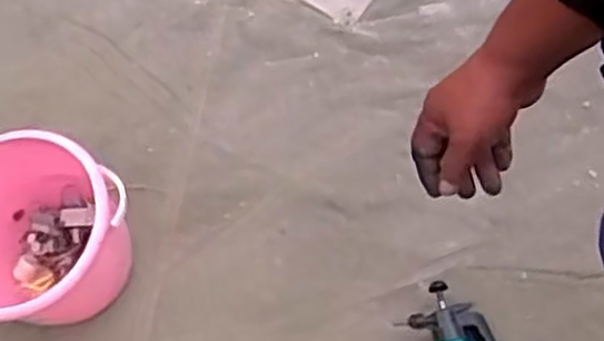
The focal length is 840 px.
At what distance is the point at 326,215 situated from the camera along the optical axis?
1.45 metres

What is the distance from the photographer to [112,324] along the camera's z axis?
1456 mm

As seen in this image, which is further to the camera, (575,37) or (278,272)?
(278,272)

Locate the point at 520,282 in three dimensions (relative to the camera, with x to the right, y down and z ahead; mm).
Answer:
(353, 181, 1354)

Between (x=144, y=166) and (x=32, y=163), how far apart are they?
196 millimetres

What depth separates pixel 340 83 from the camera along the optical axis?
5.023 ft

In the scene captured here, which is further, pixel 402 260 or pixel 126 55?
pixel 126 55

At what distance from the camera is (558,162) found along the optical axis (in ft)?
4.58

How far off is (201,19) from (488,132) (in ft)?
3.62

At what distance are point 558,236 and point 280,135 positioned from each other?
1.690 ft

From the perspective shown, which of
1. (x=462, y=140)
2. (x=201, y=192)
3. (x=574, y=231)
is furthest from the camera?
(x=201, y=192)

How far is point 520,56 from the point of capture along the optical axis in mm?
583

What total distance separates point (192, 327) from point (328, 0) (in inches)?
25.36

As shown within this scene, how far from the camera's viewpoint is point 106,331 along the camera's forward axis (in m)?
1.45

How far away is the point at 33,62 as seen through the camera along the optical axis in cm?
167.5

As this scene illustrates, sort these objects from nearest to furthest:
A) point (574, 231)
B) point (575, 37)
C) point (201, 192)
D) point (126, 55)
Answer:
point (575, 37), point (574, 231), point (201, 192), point (126, 55)

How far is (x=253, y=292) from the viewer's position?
142.7 centimetres

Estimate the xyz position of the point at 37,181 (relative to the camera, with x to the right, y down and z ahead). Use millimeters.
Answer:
(-451, 18, 1454)

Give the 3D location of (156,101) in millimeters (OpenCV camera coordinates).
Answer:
(-272, -128, 1586)

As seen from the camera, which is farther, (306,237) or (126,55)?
(126,55)

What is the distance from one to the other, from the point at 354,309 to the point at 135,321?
14.76 inches

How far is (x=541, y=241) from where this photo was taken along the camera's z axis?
53.76 inches

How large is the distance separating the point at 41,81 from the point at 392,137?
0.69m
